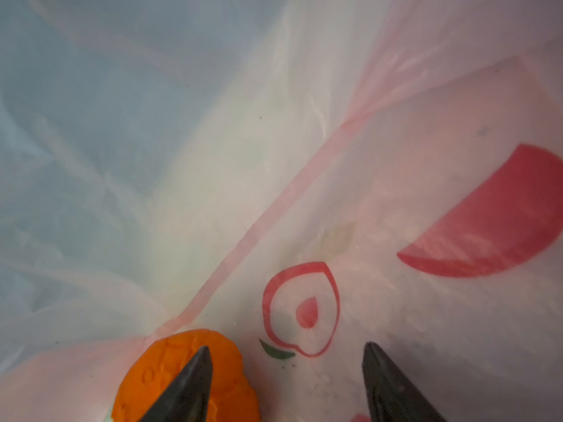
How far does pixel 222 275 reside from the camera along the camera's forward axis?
17.7 centimetres

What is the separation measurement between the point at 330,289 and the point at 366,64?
129 mm

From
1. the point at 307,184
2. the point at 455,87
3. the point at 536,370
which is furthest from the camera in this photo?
the point at 307,184

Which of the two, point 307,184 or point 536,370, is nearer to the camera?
point 536,370

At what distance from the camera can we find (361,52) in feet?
0.51

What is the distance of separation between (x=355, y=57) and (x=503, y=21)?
7.3cm

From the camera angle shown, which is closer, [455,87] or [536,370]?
[536,370]

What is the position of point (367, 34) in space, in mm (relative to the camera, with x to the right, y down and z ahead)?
(56, -107, 158)

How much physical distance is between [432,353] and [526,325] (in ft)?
0.10

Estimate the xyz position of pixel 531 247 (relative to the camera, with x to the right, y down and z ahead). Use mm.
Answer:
(85, 11, 79)

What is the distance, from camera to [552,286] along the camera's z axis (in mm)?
73

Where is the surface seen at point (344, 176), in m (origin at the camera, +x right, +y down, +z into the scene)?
(0.036, -0.018, 0.136)

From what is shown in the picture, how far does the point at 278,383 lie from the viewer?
12.2 centimetres

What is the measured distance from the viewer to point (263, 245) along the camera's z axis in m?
0.16

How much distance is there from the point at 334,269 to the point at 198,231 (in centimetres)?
14.3

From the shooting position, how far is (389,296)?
102 mm

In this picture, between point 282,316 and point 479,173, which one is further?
point 282,316

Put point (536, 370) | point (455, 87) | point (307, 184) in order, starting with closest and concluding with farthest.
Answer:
1. point (536, 370)
2. point (455, 87)
3. point (307, 184)

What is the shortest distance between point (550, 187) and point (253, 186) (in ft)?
0.51

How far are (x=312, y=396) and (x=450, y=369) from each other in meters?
0.06

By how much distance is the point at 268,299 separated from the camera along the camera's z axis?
143mm

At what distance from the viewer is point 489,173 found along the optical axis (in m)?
0.09

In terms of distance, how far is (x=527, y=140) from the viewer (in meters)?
0.09
